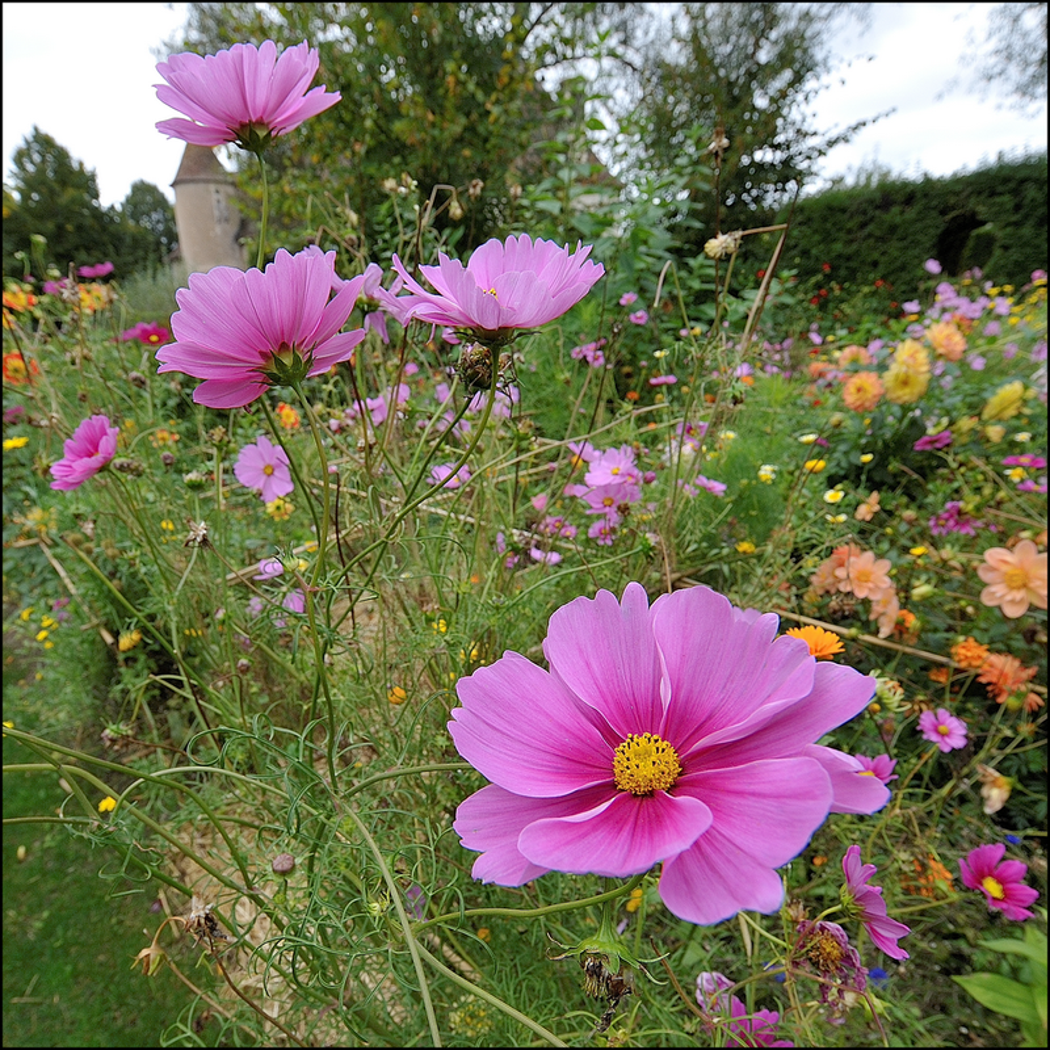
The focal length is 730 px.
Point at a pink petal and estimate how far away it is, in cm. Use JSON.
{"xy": [617, 835], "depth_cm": 14.6}
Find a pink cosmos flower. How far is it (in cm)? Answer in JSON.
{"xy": [658, 748], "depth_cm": 16.5}
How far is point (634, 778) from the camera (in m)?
0.16
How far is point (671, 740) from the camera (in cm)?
17.0
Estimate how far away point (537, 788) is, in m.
0.15
